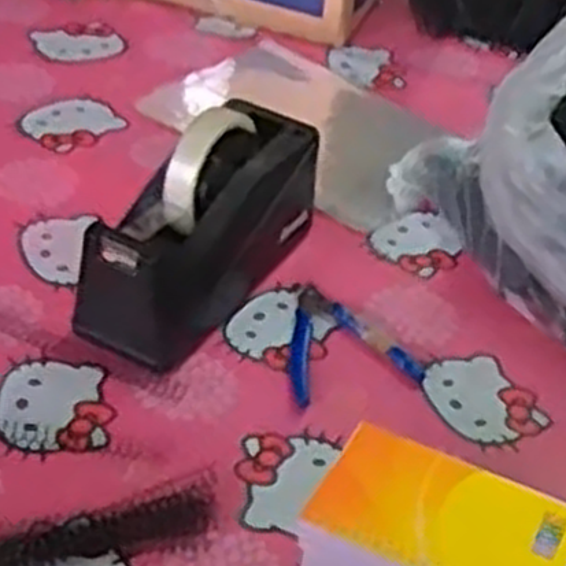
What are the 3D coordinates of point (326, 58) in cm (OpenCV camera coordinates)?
(4.4, -22.1, 108.8)

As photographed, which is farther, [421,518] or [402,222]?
[402,222]

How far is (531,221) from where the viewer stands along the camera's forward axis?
0.74 meters

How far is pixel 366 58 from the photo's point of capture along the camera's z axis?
1086mm

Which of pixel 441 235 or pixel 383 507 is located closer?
pixel 383 507

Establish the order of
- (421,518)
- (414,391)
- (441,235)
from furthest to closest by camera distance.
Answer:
(441,235) > (414,391) > (421,518)

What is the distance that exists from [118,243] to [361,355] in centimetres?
18.0

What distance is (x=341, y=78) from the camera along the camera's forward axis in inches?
42.63

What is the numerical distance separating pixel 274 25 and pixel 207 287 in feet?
1.51

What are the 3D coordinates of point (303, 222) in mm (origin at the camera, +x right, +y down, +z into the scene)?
(16, -46, 835)

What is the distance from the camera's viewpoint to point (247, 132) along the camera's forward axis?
74.5 cm

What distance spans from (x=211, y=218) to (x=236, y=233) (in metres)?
0.02

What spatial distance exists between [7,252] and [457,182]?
13.71 inches

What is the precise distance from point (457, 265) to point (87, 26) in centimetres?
49.1

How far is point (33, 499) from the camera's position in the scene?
63.0 cm

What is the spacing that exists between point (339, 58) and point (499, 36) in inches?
7.28

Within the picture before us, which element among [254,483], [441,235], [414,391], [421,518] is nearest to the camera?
[421,518]

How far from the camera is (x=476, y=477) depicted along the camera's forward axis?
0.56 meters

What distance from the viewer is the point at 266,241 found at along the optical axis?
0.79 m

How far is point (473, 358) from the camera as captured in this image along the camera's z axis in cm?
75.2

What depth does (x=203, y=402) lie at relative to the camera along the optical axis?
0.70 meters

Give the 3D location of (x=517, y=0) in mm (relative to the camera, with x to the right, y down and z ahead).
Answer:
(247, -296, 1150)

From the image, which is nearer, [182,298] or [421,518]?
[421,518]
